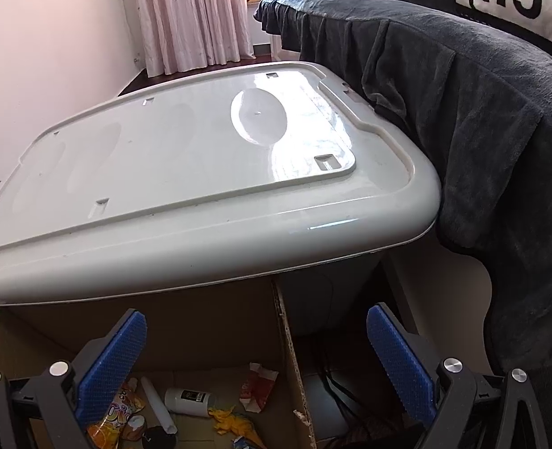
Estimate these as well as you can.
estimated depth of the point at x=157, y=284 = 18.0 centimetres
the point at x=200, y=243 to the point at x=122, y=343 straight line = 10.9 centimetres
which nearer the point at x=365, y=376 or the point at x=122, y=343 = The point at x=122, y=343
